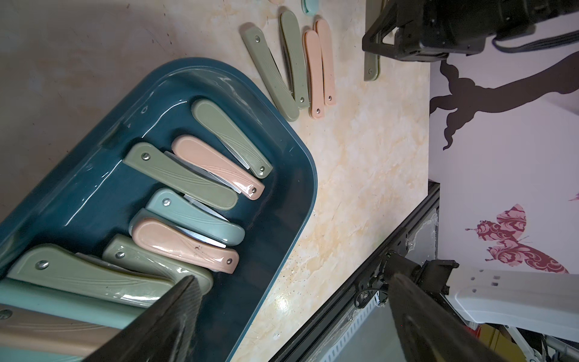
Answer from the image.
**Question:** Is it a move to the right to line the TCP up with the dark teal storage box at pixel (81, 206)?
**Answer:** No.

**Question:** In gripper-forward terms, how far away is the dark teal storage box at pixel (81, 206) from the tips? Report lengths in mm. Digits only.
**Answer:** 61

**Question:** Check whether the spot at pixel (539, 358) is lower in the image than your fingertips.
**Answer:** Yes.

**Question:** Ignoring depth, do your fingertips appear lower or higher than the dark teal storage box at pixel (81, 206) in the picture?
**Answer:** Lower.

